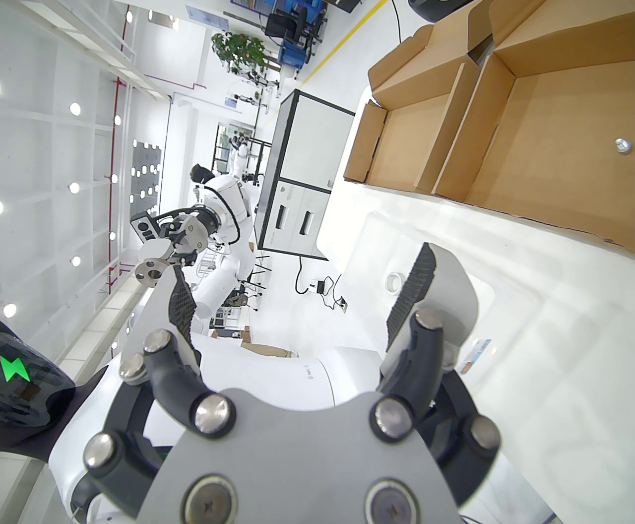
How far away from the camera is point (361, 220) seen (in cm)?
68.4

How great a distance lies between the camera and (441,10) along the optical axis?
1.122 m

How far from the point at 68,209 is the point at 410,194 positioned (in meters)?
5.876

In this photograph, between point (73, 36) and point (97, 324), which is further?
point (97, 324)

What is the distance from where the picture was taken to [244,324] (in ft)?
18.522

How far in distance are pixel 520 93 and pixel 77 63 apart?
6.056 m

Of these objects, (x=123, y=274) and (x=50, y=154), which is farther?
(x=123, y=274)

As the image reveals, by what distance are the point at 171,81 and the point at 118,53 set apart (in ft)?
4.793

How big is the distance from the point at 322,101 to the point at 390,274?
0.869 meters

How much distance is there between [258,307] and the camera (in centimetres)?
517.1

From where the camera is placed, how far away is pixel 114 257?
230.16 inches

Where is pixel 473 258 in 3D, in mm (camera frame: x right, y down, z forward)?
(266, 6, 357)

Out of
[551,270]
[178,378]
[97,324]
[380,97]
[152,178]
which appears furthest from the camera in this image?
[152,178]

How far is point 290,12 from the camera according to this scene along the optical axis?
3.579 meters

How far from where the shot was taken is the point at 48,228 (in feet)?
12.536

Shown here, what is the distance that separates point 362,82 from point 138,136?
5691mm

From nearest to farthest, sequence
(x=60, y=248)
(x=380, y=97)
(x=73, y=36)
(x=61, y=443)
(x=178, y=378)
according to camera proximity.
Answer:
1. (x=178, y=378)
2. (x=61, y=443)
3. (x=380, y=97)
4. (x=73, y=36)
5. (x=60, y=248)

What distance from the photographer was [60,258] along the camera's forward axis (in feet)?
13.701

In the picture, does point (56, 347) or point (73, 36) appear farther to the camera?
point (56, 347)

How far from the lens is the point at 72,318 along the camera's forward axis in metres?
4.602

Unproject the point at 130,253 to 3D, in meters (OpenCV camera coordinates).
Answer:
(-4.505, -0.039, 6.181)

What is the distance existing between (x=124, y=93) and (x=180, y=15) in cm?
242.3

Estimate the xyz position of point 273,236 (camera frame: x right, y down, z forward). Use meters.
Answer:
(-0.149, -0.085, 1.161)
